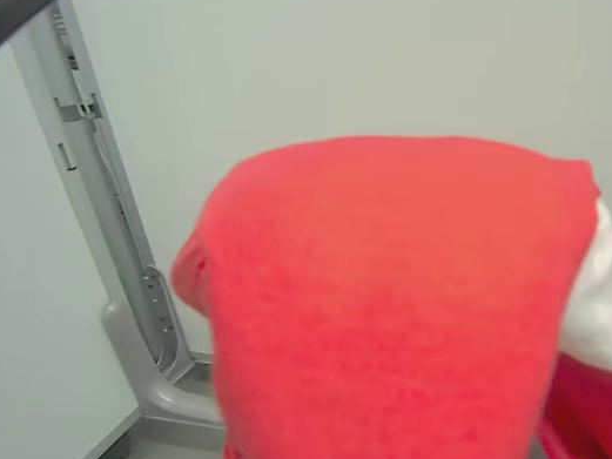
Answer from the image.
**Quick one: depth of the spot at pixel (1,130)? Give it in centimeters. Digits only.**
69.2

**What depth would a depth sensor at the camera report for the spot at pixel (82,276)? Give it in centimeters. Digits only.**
79.1

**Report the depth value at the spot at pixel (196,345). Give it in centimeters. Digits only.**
97.4

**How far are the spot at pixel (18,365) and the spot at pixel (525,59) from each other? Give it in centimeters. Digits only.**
66.0

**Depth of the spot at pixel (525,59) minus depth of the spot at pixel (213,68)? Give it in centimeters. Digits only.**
-17.5

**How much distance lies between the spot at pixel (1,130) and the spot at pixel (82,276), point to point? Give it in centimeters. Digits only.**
20.2

